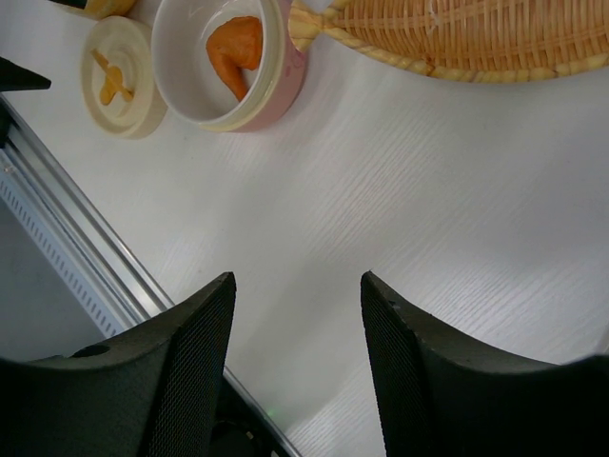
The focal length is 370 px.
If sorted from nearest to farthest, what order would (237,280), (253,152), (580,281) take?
(580,281) < (253,152) < (237,280)

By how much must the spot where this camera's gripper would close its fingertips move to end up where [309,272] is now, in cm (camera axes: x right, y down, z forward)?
(0.8, 1.5, 17.1)

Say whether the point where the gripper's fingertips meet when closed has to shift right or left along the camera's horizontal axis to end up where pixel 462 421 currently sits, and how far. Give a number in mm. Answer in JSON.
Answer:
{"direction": "right", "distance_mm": 29}

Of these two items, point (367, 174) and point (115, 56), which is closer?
point (367, 174)

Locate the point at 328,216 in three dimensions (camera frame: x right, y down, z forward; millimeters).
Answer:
(20, -12, 303)

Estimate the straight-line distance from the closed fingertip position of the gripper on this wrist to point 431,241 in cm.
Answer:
15.3

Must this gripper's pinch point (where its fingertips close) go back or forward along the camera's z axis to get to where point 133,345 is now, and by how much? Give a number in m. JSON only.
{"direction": "back", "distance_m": 0.070}

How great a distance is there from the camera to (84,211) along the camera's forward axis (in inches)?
18.00

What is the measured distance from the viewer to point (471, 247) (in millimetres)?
256

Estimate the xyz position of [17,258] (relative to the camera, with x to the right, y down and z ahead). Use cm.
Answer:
(-42.5, 4.0, 54.5)

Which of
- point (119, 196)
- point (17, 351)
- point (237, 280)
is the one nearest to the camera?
point (237, 280)

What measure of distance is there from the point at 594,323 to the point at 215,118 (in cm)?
30.2

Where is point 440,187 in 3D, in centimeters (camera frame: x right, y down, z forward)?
(9.5, -3.1, 25.9)

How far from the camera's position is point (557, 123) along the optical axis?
0.222 m

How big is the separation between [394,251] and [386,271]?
17 mm

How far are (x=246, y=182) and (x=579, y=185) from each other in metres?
0.246

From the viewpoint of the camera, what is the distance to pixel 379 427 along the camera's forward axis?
313mm

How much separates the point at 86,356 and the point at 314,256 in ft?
0.818

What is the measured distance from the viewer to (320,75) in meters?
0.287

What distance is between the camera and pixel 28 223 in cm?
51.7

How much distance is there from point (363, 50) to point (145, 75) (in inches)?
8.94

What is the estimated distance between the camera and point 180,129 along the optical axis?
14.27 inches

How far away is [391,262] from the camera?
0.284 meters

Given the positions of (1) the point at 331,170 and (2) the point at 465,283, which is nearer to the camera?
(2) the point at 465,283

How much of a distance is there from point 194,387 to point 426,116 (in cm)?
22.9

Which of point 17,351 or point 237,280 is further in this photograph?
point 17,351

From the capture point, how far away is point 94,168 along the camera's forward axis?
43.6 centimetres
